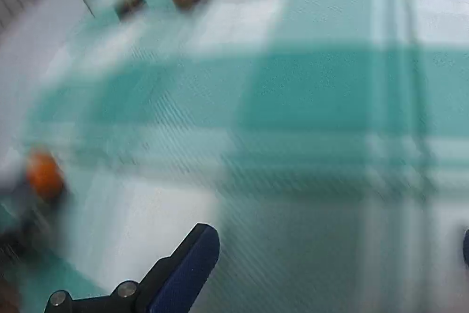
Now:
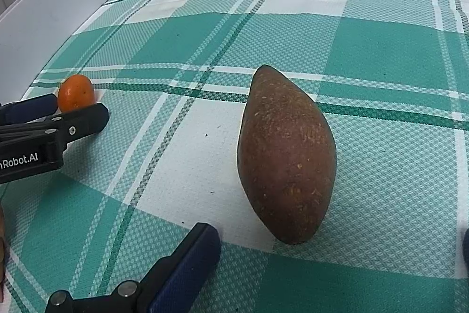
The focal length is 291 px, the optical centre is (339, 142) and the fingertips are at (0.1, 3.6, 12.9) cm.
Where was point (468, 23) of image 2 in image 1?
[415, 24]
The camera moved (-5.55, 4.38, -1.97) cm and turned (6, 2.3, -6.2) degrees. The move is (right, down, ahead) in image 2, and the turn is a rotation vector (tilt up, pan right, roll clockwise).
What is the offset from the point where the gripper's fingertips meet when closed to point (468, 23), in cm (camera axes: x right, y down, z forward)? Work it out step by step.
Match in image 1: (415, 24)
Lens distortion: too large to triangulate
Estimated depth ≈ 20.9 cm
Right of the camera ≈ 10.6 cm
Down from the camera ≈ -9.8 cm
Offset = (right, down, depth) − fingertips = (10.6, -9.8, 20.9) − (0.1, 3.6, 12.9) = (10.5, -13.4, 8.0) cm
Between the fingers? no
